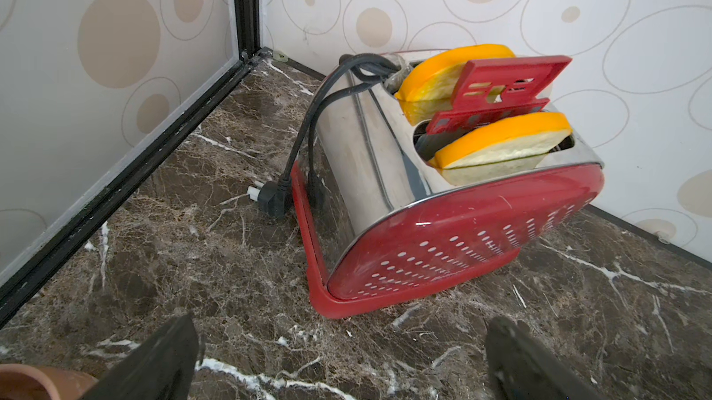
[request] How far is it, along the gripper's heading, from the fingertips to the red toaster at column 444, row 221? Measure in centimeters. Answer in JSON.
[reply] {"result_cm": 9.3}
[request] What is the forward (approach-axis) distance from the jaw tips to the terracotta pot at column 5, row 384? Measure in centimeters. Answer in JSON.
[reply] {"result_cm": 4.2}
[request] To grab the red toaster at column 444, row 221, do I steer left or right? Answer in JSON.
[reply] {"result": "right"}
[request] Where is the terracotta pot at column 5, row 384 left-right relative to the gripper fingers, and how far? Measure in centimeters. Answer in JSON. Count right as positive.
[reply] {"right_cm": -20.0}
